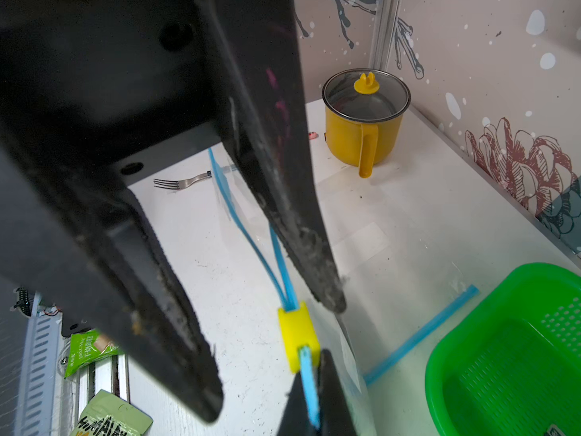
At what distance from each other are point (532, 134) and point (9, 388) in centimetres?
90.5

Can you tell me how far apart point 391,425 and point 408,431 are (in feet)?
0.070

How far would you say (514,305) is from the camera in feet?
1.171

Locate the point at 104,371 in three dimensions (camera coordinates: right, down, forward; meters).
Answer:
(-0.257, 0.200, 0.408)

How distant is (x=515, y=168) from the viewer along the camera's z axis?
50.3 centimetres

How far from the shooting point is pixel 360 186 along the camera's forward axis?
0.544 m

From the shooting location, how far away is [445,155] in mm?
570

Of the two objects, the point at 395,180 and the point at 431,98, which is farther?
the point at 431,98

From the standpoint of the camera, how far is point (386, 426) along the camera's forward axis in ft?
1.100

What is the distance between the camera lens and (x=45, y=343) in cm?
43.4

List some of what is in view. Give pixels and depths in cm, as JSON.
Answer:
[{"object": "yellow pot", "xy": [362, 127], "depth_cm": 46.6}]

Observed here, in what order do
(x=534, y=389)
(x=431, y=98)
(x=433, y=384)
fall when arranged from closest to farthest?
(x=433, y=384) < (x=534, y=389) < (x=431, y=98)

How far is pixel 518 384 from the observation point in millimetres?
336

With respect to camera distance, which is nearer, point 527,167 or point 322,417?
point 322,417

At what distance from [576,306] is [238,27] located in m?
0.483

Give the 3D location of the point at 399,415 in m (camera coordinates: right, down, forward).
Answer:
(0.142, 0.237, 0.339)

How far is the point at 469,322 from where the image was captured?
30.1 centimetres

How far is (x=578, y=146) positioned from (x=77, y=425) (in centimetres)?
81.7
